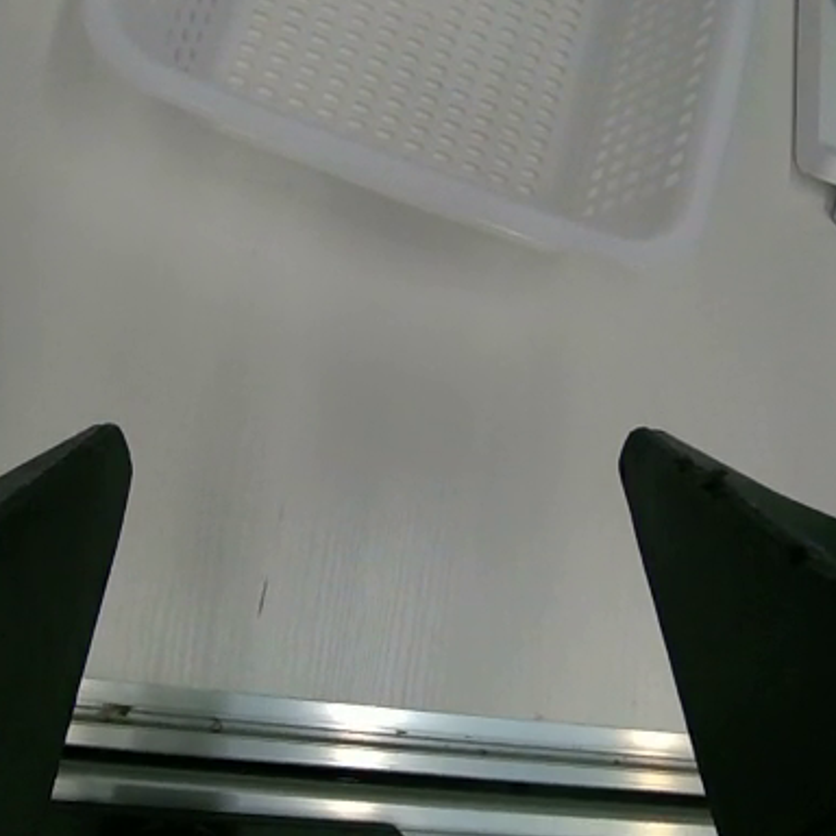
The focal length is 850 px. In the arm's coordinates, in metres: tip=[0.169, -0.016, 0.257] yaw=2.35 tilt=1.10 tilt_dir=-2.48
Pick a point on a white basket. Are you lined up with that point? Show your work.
White basket: pixel (473, 9)
Spot straight below the gripper: (261, 495)
Error right in the image ≈ 0.102 m
Error up in the image ≈ 0.262 m
Image right, in the arm's axes = (cos(yaw), sin(yaw)) = (cos(2.35), sin(2.35)) = (-0.703, 0.711)
Image up, in the arm's axes = (-sin(yaw), cos(yaw)) = (-0.711, -0.703)
Move = error right · image right + error up · image up = 0.102 · (-0.703, 0.711) + 0.262 · (-0.711, -0.703) = (-0.258, -0.112) m
New position = tip + move = (0.169, -0.016) + (-0.258, -0.112) = (-0.089, -0.128) m
Distance to move = √((-0.258)² + (-0.112)²) = 0.281 m
Lined up (within 0.02 m)? 0.281 ≥ 0.02, so no
